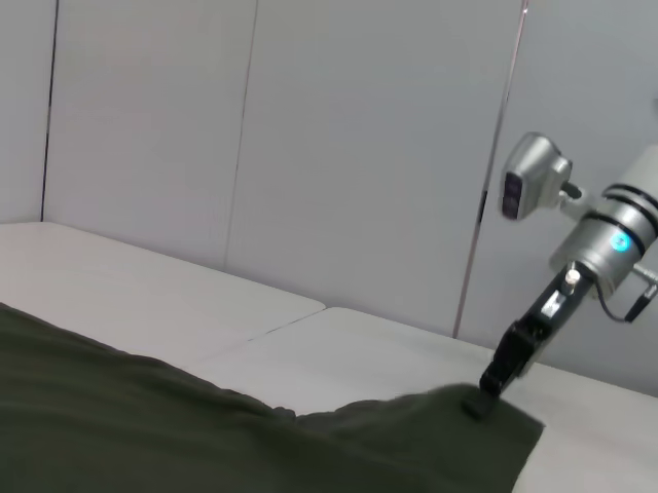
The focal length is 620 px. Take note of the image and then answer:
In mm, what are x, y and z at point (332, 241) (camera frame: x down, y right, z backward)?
(-13, 15, -933)

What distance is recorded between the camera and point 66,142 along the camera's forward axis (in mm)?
1124

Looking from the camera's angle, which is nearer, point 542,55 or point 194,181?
point 542,55

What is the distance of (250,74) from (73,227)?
0.454 m

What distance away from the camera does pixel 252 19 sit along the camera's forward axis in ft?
3.096

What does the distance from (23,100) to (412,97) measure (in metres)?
0.671

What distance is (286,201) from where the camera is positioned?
96.0cm

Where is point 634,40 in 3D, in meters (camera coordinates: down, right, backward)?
(-0.245, 0.364, -0.736)

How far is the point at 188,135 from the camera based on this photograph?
3.348 feet

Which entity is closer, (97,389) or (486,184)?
(97,389)

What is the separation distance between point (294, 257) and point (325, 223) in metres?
0.076

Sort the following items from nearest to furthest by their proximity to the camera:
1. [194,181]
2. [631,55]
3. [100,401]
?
1. [100,401]
2. [631,55]
3. [194,181]

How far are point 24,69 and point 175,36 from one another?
27.7cm

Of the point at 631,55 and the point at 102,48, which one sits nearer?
the point at 631,55

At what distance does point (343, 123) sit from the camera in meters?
0.902

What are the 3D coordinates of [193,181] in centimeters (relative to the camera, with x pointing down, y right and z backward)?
(-11.4, -21.1, -103.0)

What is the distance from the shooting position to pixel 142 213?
1084mm

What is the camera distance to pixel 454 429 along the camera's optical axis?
56.0 centimetres

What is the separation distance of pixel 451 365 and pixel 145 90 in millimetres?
669

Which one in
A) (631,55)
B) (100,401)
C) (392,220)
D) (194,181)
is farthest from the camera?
(194,181)

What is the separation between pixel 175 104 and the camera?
1.023 meters

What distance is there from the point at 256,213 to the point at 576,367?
50.8 cm

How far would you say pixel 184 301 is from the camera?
830mm
